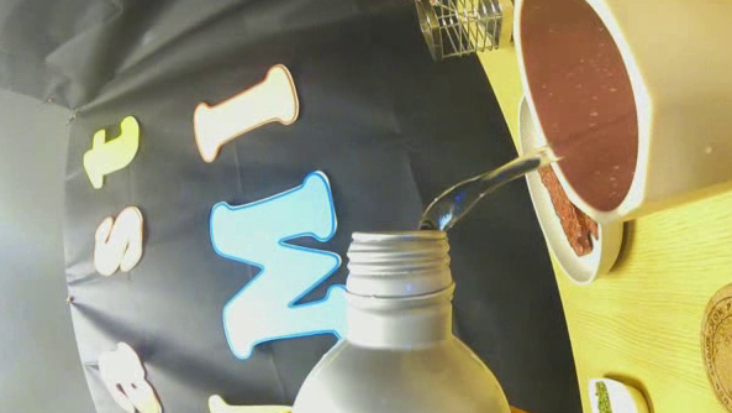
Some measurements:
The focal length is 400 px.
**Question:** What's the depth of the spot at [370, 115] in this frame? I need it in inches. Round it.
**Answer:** 28 inches

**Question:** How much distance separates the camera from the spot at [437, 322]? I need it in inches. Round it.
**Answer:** 4 inches

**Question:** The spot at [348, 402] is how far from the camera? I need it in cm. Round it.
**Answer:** 8 centimeters

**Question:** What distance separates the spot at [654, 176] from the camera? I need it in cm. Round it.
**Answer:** 6 centimeters

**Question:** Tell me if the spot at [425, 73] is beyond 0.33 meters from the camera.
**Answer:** yes

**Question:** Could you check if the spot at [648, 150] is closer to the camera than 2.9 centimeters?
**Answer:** no

